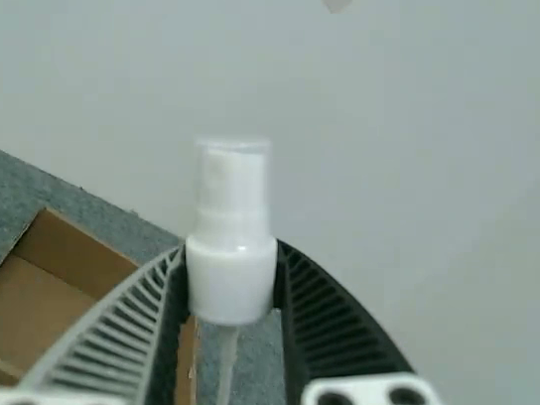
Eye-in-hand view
When pixel (355, 199) and pixel (170, 357) are compared by camera distance, the farther is pixel (355, 199).
When pixel (396, 239) and pixel (441, 11) are compared by camera distance, the farther is pixel (396, 239).
When pixel (464, 144) and pixel (324, 11) are compared by camera distance, the farther is pixel (464, 144).
